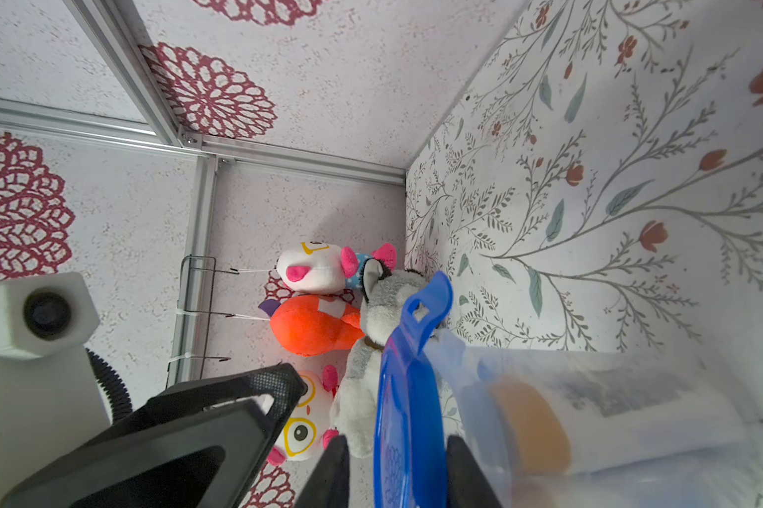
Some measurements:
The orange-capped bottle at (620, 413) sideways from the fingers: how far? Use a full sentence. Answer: To line the gripper up with the orange-capped bottle at (620, 413), it needs to move 81mm right.
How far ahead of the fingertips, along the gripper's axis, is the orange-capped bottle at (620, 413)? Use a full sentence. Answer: To be level with the orange-capped bottle at (620, 413), the gripper must still advance 25mm.
